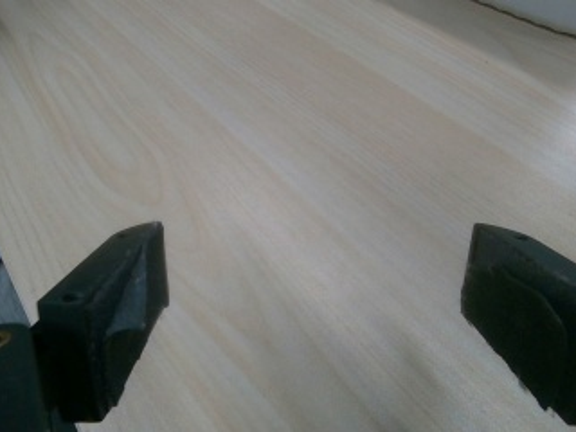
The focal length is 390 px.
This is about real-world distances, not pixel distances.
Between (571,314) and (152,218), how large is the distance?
0.471 ft

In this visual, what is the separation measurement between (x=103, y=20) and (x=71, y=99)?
0.07 m

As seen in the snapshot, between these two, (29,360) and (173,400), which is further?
(173,400)

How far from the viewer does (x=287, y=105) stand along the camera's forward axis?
0.20 m

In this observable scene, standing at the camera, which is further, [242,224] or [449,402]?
[242,224]

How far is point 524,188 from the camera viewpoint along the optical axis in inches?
6.33

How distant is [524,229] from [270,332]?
0.340ft

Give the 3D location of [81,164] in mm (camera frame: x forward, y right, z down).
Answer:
(182, -97, -24)

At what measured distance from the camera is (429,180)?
6.51 inches

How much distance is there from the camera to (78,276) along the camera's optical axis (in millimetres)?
70

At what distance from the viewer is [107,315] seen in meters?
0.07

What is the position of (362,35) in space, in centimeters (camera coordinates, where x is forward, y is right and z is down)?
(22.1, 4.2, -10.2)

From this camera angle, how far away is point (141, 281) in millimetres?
80

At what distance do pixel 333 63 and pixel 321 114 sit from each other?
0.04m

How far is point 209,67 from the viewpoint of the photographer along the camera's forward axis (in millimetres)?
214

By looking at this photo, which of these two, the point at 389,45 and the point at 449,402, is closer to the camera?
the point at 449,402

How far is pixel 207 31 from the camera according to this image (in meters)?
0.23

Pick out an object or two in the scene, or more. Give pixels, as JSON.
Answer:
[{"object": "caddy", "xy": [567, 13]}]
